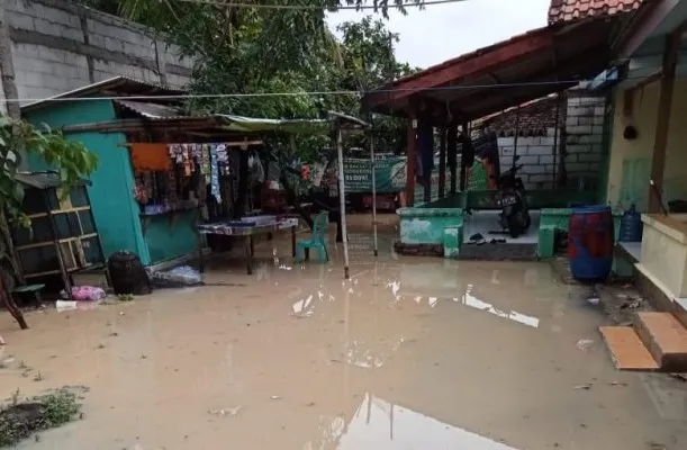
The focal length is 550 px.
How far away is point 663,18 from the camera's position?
460cm

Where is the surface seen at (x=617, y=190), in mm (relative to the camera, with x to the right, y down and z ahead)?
(3832, -479, 7664)

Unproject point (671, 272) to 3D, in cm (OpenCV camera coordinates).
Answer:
(284, 41, 474)

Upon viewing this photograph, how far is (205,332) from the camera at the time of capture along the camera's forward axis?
5402 millimetres

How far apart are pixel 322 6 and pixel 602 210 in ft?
16.0

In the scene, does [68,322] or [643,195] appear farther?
[643,195]

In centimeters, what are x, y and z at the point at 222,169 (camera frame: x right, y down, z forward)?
(-210, -96, 949)

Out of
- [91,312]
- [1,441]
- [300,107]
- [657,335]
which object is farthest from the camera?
[300,107]

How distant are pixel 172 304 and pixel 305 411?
11.3 feet

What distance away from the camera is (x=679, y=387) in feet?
12.3

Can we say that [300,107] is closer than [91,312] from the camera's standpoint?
No

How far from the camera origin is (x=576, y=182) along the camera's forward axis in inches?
504

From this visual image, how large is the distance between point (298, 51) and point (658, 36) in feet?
16.7

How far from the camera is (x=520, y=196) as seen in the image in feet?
32.3

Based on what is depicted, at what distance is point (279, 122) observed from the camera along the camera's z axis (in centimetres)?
766

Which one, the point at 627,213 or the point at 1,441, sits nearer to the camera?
the point at 1,441

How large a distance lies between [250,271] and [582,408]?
17.9ft

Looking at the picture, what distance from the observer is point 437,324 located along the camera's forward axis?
17.9 ft

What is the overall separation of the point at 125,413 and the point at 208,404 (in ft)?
1.77

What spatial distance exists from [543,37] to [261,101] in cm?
435

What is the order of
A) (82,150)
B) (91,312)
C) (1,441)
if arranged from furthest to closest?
(91,312)
(82,150)
(1,441)

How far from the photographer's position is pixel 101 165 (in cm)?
764

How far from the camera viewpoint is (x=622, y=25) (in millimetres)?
6637
